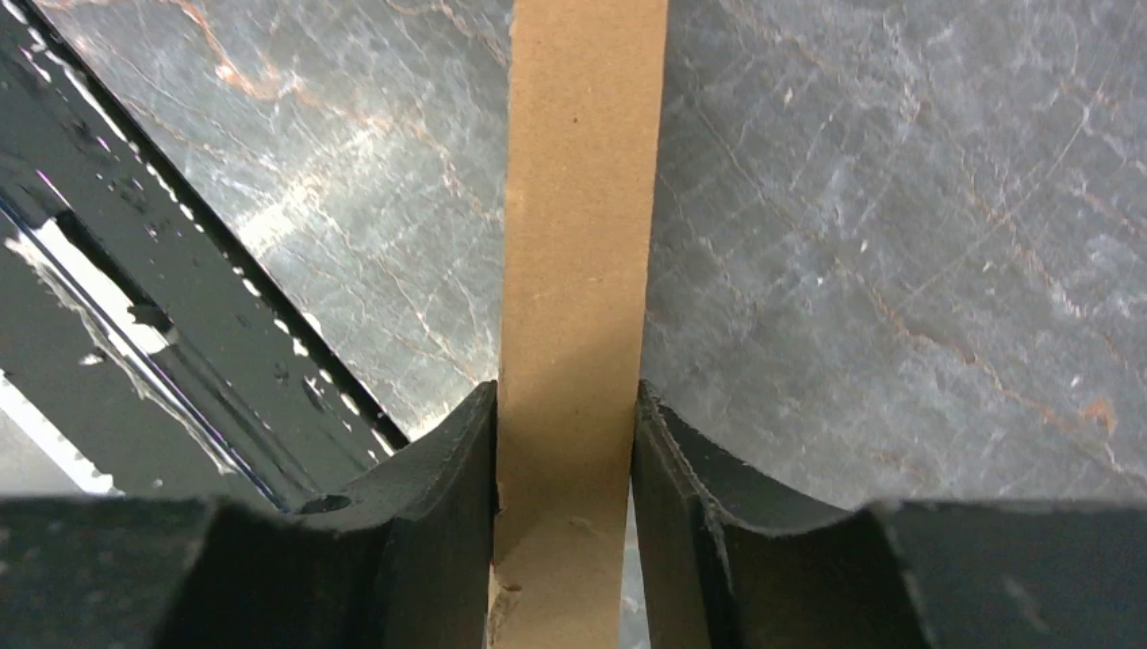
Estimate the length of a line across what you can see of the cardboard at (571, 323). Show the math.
Real size ≈ 2.9 cm
Edge pixels: (502, 321), (641, 326)
Apparent size = √((641 - 502)² + (326 - 321)²) = 139 px
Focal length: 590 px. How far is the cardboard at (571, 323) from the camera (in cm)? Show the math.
Depth = focal length × real size / apparent size = 590 × 2.9 / 139 = 12.3 cm
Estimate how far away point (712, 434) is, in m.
0.272
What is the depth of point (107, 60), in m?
0.238
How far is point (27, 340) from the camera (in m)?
0.254
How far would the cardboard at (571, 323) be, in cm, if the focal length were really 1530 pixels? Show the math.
Depth = focal length × real size / apparent size = 1530 × 2.9 / 139 = 31.9 cm
